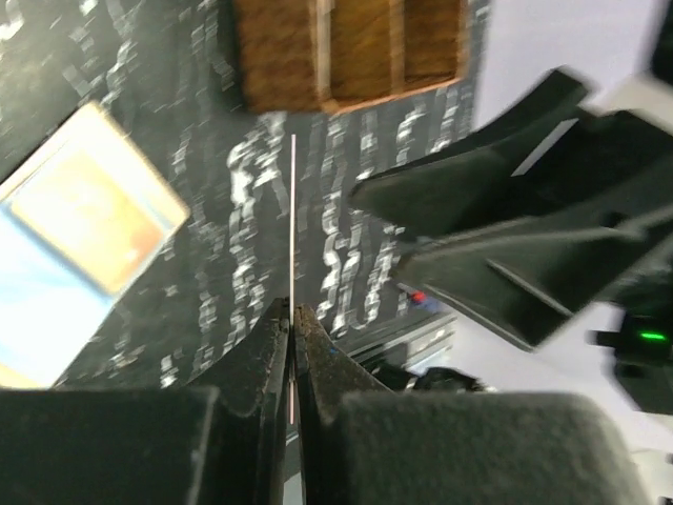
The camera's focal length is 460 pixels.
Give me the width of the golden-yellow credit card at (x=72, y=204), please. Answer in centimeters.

About 6cm

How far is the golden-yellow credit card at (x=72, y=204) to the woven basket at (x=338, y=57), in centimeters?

About 28cm

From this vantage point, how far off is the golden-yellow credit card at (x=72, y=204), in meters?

About 0.27m

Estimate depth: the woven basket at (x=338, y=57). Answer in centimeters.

About 42cm

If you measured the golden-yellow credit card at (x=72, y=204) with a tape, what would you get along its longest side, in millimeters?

About 89mm

